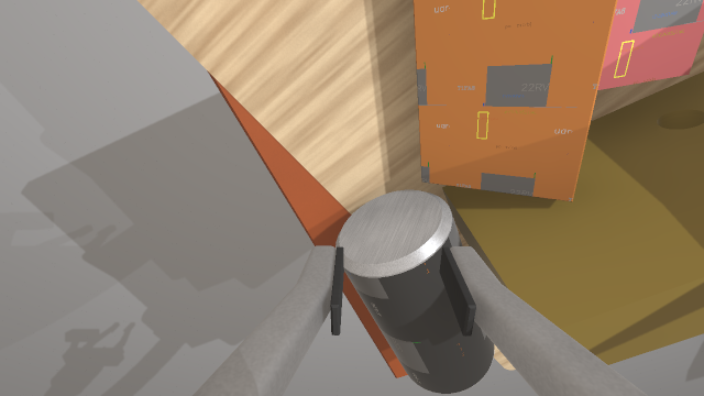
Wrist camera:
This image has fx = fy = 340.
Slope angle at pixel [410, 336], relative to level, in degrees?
22

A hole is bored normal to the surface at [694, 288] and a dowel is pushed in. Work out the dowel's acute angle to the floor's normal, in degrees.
0

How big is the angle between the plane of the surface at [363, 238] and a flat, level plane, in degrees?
90

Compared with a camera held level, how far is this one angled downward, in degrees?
59

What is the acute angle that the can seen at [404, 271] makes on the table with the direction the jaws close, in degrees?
67

